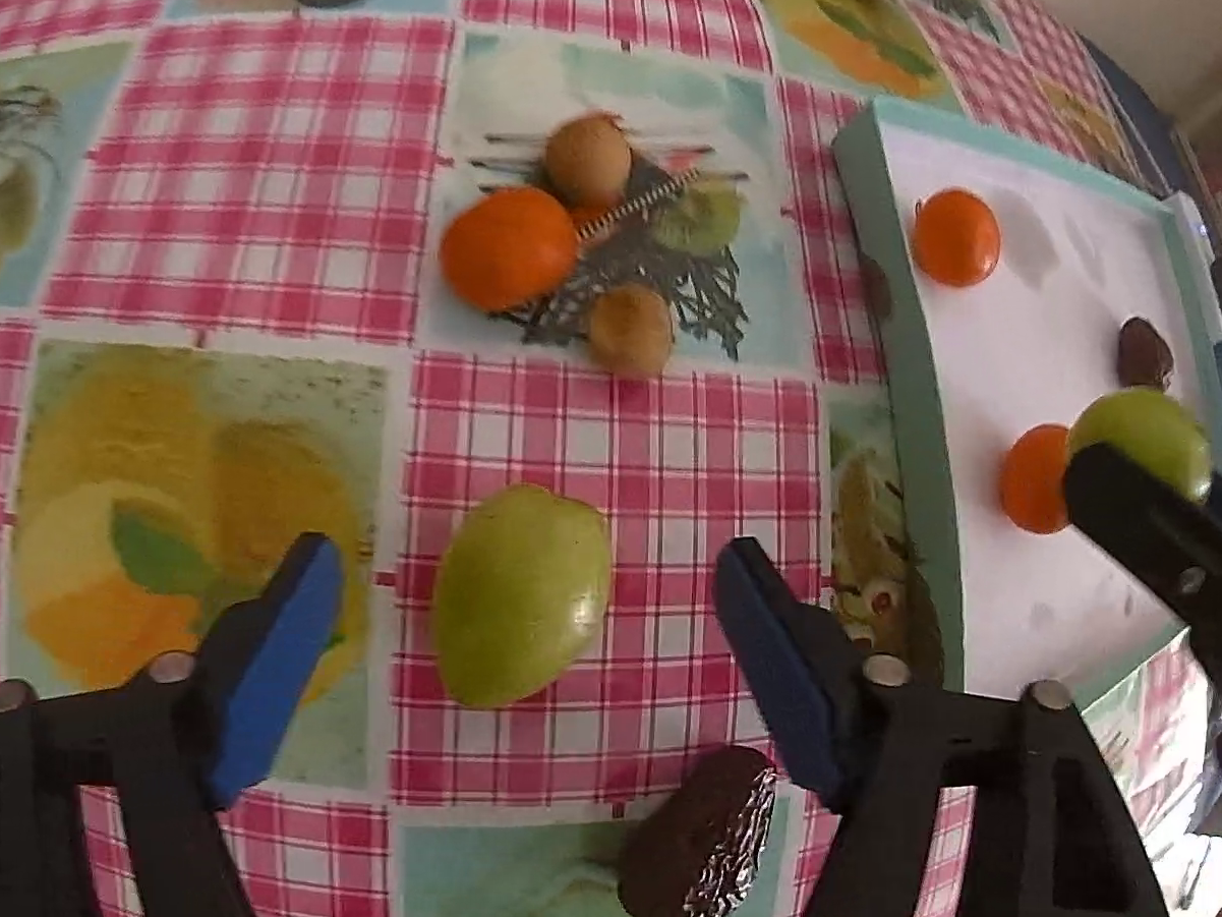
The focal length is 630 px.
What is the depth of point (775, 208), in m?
0.199
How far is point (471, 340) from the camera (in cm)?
17.0
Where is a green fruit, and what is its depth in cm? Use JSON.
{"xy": [520, 596], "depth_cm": 12.0}
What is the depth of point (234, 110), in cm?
18.0
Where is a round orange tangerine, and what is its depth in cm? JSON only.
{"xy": [1034, 467], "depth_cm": 15.6}
